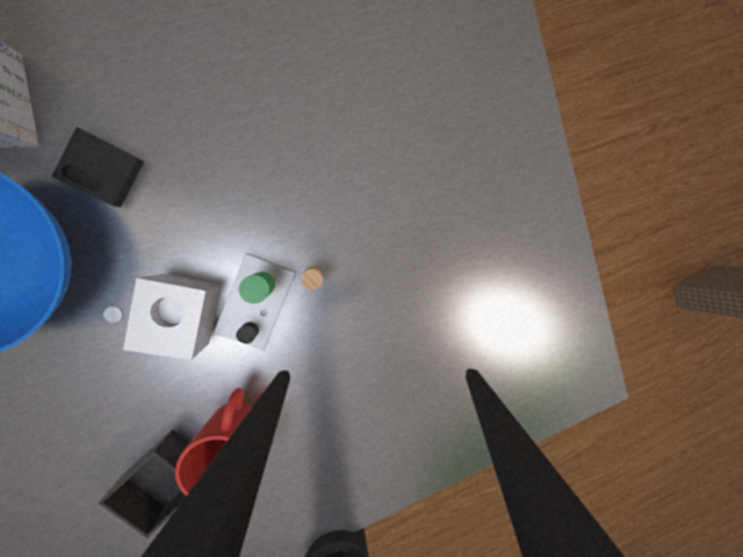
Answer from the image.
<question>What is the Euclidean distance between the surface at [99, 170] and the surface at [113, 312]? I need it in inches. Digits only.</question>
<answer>6</answer>
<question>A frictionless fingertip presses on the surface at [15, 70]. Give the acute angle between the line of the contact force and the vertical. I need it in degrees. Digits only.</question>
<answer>90</answer>
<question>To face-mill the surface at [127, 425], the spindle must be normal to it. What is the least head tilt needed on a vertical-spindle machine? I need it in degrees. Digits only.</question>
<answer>0</answer>
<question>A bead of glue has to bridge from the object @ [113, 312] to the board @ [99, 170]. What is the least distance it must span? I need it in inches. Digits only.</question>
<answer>4</answer>
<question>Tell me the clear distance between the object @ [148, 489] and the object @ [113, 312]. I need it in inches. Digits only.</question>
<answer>6</answer>
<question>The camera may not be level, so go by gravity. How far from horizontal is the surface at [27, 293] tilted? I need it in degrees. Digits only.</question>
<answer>9</answer>
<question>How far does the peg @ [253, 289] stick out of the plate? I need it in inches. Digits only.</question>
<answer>2</answer>
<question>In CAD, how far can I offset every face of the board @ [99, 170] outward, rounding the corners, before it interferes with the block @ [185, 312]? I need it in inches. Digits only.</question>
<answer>3</answer>
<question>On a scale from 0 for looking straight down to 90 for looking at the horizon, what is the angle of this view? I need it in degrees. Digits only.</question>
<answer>11</answer>
